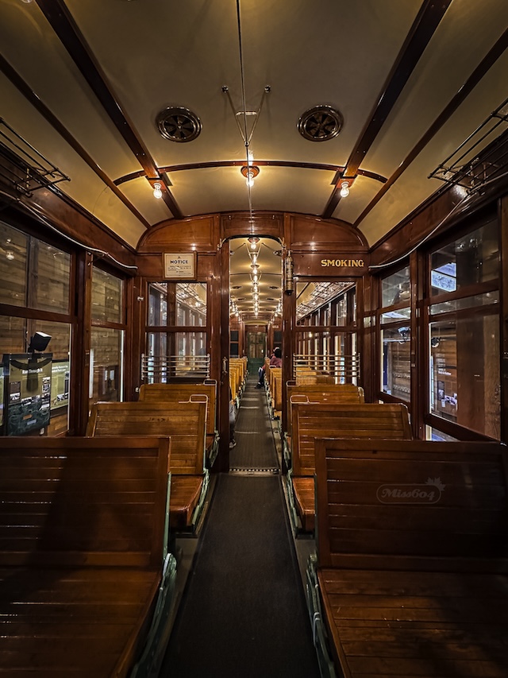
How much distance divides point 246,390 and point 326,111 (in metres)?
8.60

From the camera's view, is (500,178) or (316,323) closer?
(500,178)

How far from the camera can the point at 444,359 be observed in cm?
253

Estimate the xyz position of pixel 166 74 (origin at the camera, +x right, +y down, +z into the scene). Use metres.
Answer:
(-0.51, -1.53, 1.68)

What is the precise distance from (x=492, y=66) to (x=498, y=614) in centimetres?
240

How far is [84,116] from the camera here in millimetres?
1887

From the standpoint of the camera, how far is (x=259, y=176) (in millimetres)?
2789

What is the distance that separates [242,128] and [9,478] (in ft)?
8.28

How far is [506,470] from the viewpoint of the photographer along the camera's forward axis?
125 centimetres

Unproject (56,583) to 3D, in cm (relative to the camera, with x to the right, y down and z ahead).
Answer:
(-77, 95, 113)

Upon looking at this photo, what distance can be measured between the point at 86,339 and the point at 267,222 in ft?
8.07

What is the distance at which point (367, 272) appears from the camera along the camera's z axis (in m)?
3.65

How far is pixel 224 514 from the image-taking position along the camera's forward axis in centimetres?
246

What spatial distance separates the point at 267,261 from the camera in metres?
5.66

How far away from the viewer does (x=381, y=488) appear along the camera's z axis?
126 centimetres

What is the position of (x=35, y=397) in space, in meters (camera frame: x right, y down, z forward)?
(-1.71, 0.46, 2.27)

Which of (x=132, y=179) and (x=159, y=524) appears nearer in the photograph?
(x=159, y=524)

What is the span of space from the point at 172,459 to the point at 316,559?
1.20m

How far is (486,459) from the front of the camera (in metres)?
1.27

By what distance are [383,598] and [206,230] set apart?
362cm

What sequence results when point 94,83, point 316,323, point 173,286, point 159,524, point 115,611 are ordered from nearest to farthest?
point 115,611 → point 159,524 → point 94,83 → point 173,286 → point 316,323

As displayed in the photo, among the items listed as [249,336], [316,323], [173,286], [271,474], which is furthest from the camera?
[249,336]

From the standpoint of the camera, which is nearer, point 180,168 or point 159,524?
point 159,524
